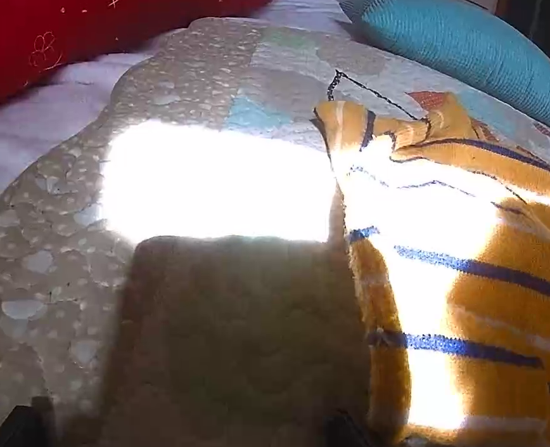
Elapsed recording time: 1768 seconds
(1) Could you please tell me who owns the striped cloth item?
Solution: I'm afraid the photo can't show who owns it.
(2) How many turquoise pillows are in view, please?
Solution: Just one.
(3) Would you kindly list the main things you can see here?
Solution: A quilt, a striped yellow cloth item, a turquoise pillow and a red fabric item.
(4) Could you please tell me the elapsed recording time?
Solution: The elapsed recording time is 1768 seconds.
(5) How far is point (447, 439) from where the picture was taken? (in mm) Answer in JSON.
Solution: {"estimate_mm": 94}
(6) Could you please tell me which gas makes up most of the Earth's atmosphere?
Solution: Nitrogen makes up most of the Earth's atmosphere.
